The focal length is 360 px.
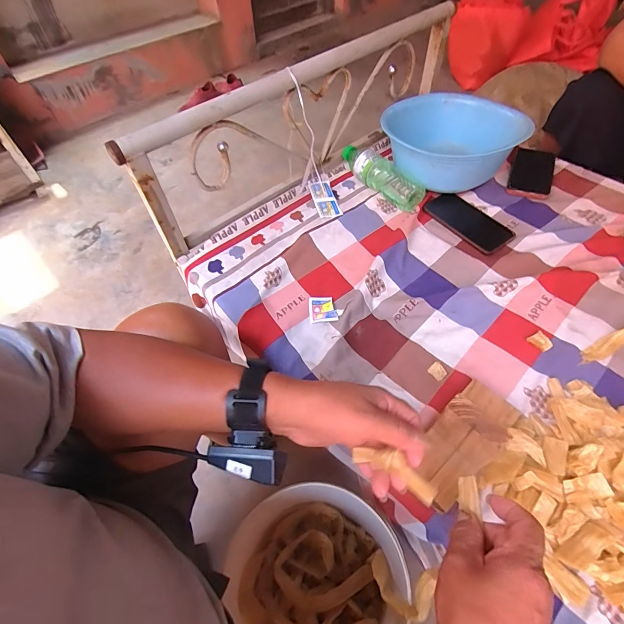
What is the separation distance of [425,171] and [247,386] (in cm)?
55.3

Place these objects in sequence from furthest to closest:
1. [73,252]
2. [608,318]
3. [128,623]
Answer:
[73,252] → [608,318] → [128,623]

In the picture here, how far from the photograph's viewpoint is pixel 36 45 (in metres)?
1.20

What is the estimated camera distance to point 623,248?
2.001ft

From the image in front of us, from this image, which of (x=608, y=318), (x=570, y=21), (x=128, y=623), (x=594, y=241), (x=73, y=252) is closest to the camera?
(x=128, y=623)

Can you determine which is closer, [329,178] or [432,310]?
[432,310]

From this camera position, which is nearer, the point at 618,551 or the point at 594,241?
the point at 618,551

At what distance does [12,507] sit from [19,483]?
2.0 centimetres

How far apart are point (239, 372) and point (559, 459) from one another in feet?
1.26

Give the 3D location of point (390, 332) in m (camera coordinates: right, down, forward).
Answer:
(0.122, 0.031, 0.551)

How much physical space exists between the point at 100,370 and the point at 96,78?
1.51m

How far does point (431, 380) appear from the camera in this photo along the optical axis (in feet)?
1.65

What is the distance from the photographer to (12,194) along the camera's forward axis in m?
1.15

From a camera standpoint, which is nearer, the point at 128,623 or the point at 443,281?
the point at 128,623

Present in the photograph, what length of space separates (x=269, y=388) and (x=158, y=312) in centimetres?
18.1

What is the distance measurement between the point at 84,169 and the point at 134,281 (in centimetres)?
59.8

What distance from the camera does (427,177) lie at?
680 mm

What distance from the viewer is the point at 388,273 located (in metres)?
0.61

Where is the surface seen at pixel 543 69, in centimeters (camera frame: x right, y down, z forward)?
(79.3, -83.3, 122.2)

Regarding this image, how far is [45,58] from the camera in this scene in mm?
1240

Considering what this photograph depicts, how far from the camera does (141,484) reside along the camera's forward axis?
0.39 m

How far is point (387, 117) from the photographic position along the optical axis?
728mm

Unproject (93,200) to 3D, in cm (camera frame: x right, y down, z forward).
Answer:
(-75.3, -38.5, 122.4)
